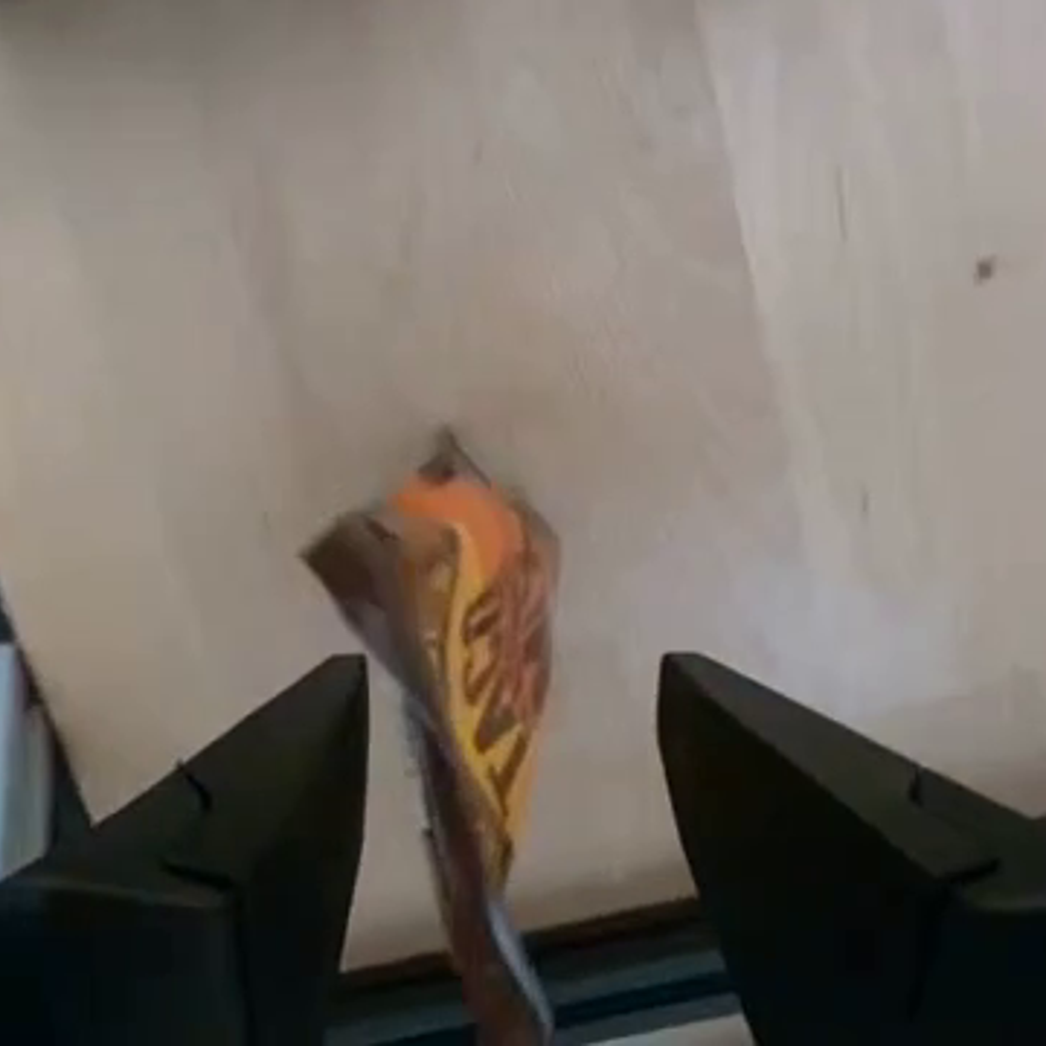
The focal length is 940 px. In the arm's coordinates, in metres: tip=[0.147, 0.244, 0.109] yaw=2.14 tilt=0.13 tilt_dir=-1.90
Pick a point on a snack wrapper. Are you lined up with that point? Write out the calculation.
Snack wrapper: at (469, 629)
Going straight down, the gripper lands at: (509, 560)
Gap right in the image ≈ -0.007 m
Gap up in the image ≈ -0.007 m
Image right, in the arm's axes = (cos(yaw), sin(yaw)) = (cos(2.14), sin(2.14)) = (-0.539, 0.842)
Image up, in the arm's axes = (-sin(yaw), cos(yaw)) = (-0.842, -0.539)
Move = gap right × image right + gap up × image up = -0.007 × (-0.539, 0.842) + (-0.007) × (-0.842, -0.539) = (0.010, -0.002) m
Target = tip + move = (0.147, 0.244) + (0.010, -0.002) = (0.157, 0.242) m
Length of the move = √(0.010² + (-0.002)²) = 0.010 m
Lined up (within 0.02 m)? 0.010 < 0.02, so yes
